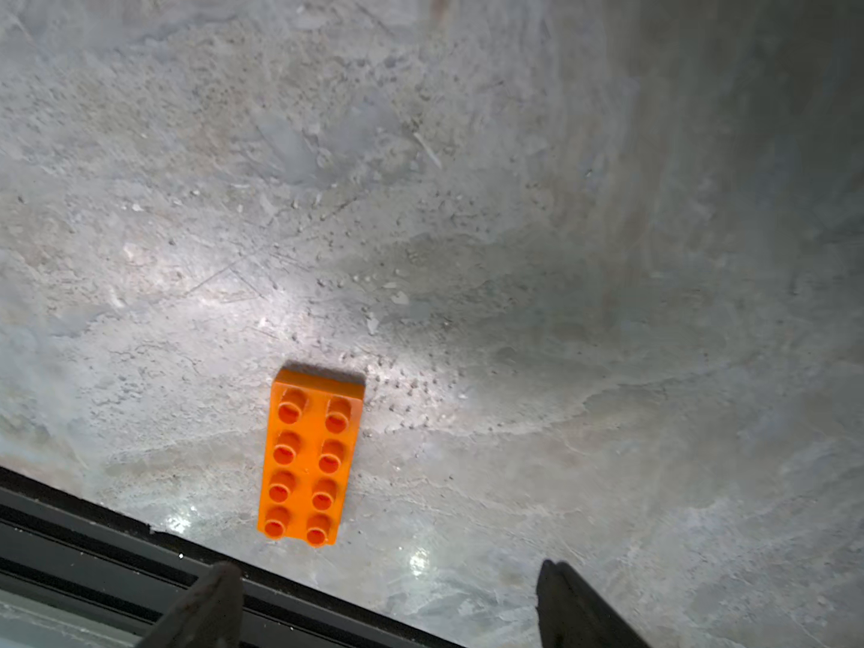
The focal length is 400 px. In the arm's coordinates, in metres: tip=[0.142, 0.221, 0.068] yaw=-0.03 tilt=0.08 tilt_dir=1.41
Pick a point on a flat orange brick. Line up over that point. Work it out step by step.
Flat orange brick: at (309, 458)
Going straight down, the gripper lands at: (384, 429)
Offset right in the image ≈ -0.027 m
Offset up in the image ≈ -0.006 m
Image right, in the arm's axes = (cos(yaw), sin(yaw)) = (cos(-0.03), sin(-0.03)) = (1.000, -0.030)
Image up, in the arm's axes = (-sin(yaw), cos(yaw)) = (0.030, 1.000)
Move = offset right × image right + offset up × image up = -0.027 × (1.000, -0.030) + (-0.006) × (0.030, 1.000) = (-0.027, -0.005) m
New position = tip + move = (0.142, 0.221) + (-0.027, -0.005) = (0.115, 0.216) m
Length of the move = √((-0.027)² + (-0.005)²) = 0.027 m
Lined up before the move (within 0.02 m)? 0.027 ≥ 0.02, so no
